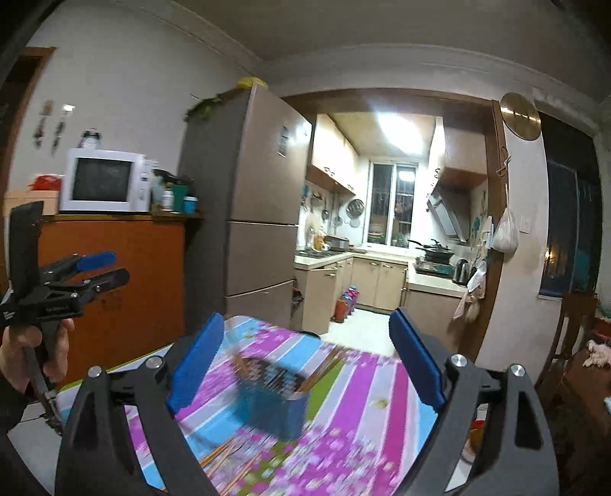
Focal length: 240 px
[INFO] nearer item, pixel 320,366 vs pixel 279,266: pixel 320,366
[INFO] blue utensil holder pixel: 273,404
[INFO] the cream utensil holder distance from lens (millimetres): No cream utensil holder visible
